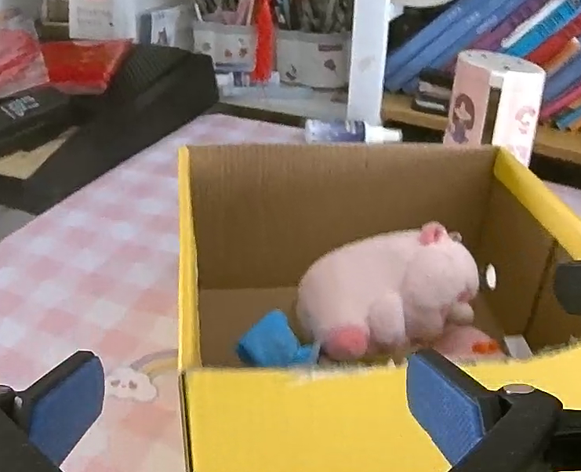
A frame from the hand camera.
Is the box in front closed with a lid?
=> No, it's open.
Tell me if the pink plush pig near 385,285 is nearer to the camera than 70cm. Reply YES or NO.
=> YES
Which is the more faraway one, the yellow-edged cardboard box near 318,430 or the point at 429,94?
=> point at 429,94
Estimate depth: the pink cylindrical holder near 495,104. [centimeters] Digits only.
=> 46
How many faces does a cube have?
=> Six faces
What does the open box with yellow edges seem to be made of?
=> It seems to be made of cardboard.
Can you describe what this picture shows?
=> An open yellow-edged box holding a pink stuffed pig and a few other items sits on a pink checkered cloth, with books and holders in the background and gripper fingers at the edges.
